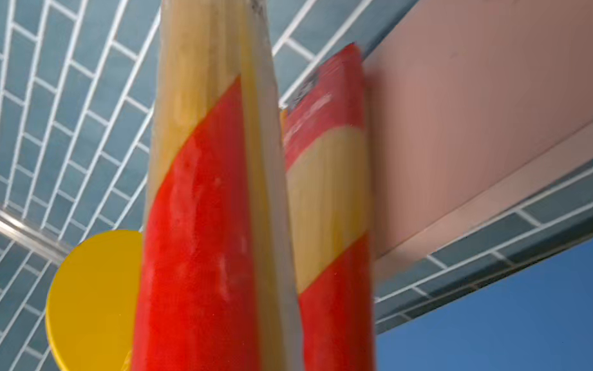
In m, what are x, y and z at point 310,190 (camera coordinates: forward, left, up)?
(0.236, -0.004, -0.003)

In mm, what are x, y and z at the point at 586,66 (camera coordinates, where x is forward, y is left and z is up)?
(183, -97, 40)

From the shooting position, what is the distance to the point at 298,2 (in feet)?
1.413

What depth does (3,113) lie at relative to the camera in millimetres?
574

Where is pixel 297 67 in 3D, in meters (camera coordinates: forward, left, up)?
(0.479, 0.004, 0.117)

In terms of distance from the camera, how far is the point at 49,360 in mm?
710

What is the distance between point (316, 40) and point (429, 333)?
0.337 meters

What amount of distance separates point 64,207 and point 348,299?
26.72 inches

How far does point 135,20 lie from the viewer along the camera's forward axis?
17.86 inches

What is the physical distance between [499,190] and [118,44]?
1.413ft

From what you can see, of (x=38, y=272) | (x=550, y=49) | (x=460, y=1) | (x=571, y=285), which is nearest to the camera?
(x=550, y=49)

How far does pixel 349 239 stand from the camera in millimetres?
210

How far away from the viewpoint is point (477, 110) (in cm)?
22.0

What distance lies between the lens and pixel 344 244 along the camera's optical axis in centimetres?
20.8

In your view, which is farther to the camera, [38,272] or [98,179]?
[38,272]

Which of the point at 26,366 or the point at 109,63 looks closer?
the point at 109,63

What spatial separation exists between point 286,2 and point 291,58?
0.189ft

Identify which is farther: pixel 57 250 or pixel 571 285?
pixel 57 250

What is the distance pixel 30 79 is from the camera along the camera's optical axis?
0.524m

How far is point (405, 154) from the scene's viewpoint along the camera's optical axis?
0.249 metres

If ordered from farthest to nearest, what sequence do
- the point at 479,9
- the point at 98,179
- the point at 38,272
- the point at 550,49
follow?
the point at 38,272, the point at 98,179, the point at 479,9, the point at 550,49

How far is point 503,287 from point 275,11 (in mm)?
350

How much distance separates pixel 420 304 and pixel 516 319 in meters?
0.256
